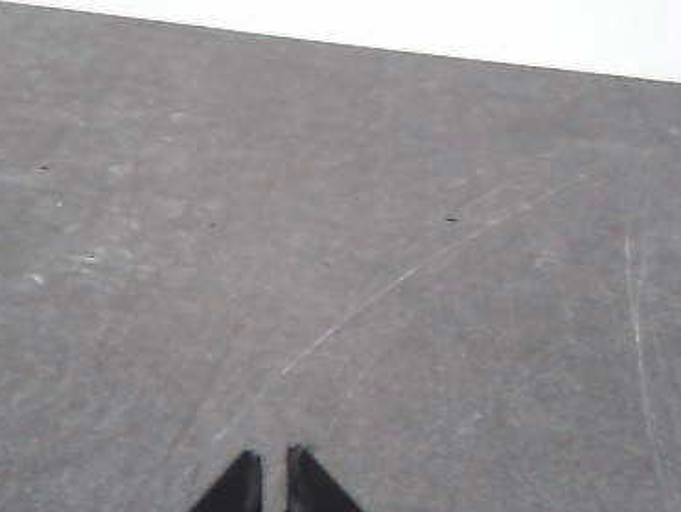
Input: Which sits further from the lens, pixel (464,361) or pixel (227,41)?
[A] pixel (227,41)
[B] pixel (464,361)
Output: [A]
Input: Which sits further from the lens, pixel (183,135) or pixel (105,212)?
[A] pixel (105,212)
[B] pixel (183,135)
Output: [B]
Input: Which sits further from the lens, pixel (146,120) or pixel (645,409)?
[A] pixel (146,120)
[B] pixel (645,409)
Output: [A]
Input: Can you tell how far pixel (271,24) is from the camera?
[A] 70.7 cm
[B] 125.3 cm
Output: [A]
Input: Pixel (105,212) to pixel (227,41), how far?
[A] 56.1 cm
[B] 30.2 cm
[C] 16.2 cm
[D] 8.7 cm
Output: [B]
